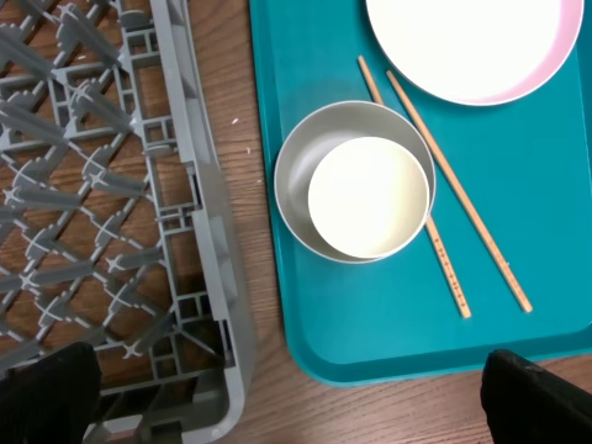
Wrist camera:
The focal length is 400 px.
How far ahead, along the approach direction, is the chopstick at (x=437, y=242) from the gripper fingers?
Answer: approx. 23.0 cm
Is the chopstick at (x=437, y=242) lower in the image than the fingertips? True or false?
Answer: false
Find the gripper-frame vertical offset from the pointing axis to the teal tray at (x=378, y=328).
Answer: 15.9 cm down
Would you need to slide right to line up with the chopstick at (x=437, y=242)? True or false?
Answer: true
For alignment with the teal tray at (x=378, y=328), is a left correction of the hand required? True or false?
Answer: false
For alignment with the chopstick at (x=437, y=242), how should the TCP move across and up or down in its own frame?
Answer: 12.4 cm right; 9.3 cm down
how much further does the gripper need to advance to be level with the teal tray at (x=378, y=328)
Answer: approx. 19.7 cm
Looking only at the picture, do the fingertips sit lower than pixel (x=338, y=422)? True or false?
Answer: false
